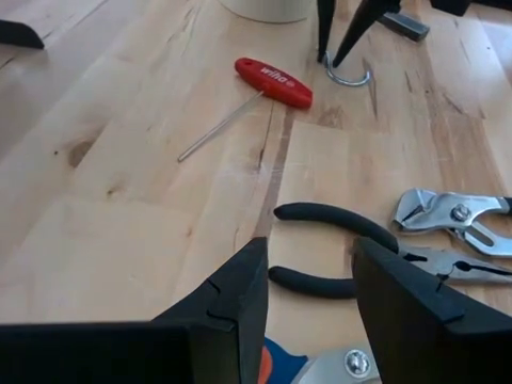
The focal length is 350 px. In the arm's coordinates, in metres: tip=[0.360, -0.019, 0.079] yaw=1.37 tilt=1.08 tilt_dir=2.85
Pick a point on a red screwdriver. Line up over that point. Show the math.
Red screwdriver: pixel (273, 81)
Where the gripper would land: (278, 343)
Error right in the picture ≈ -0.010 m
Error up in the picture ≈ 0.203 m
Picture right, in the arm's axes = (cos(yaw), sin(yaw)) = (cos(1.37), sin(1.37)) = (0.199, 0.980)
Picture up, in the arm's axes = (-sin(yaw), cos(yaw)) = (-0.980, 0.199)
Move = error right × picture right + error up × picture up = -0.010 × (0.199, 0.980) + 0.203 × (-0.980, 0.199) = (-0.201, 0.031) m
Goal = tip + move = (0.360, -0.019) + (-0.201, 0.031) = (0.159, 0.012) m
Distance to move = √((-0.201)² + 0.031²) = 0.203 m
Lined up already (within 0.02 m)? 0.203 ≥ 0.02, so no
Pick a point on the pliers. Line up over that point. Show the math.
Pliers: pixel (458, 268)
Where the gripper would land: (278, 343)
Error right in the picture ≈ 0.110 m
Error up in the picture ≈ 0.047 m
Picture right, in the arm's axes = (cos(yaw), sin(yaw)) = (cos(1.37), sin(1.37)) = (0.199, 0.980)
Picture up, in the arm's axes = (-sin(yaw), cos(yaw)) = (-0.980, 0.199)
Move = error right × picture right + error up × picture up = 0.110 × (0.199, 0.980) + 0.047 × (-0.980, 0.199) = (-0.024, 0.117) m
Goal = tip + move = (0.360, -0.019) + (-0.024, 0.117) = (0.336, 0.098) m
Distance to move = √((-0.024)² + 0.117²) = 0.119 m
Lined up already (within 0.02 m)? 0.119 ≥ 0.02, so no
